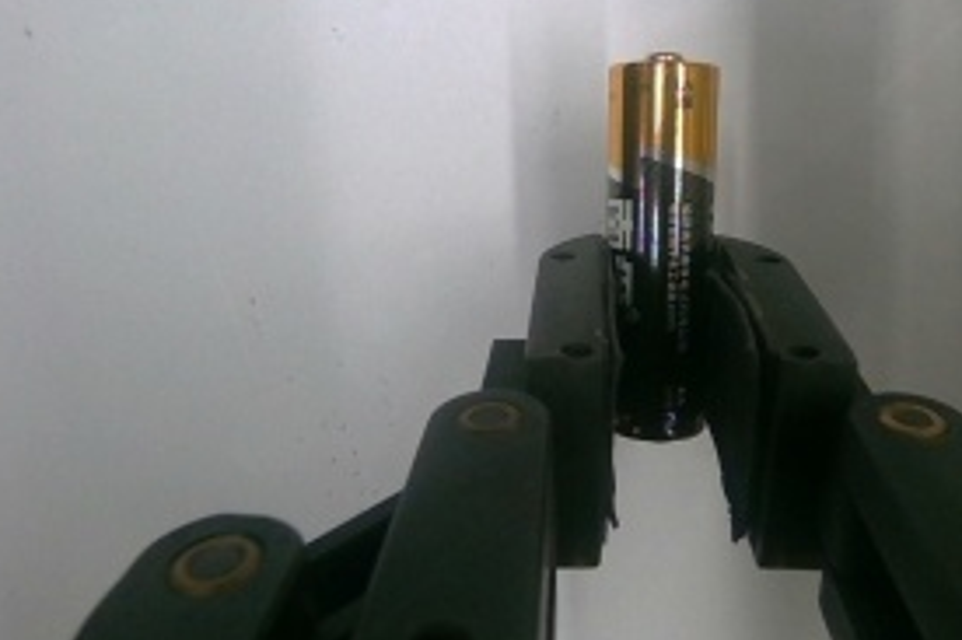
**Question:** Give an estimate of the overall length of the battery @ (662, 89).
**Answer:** roughly 4.5 cm

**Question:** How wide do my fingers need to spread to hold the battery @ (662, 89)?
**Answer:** roughly 1.2 cm

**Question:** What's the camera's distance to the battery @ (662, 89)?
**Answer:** roughly 8.0 cm

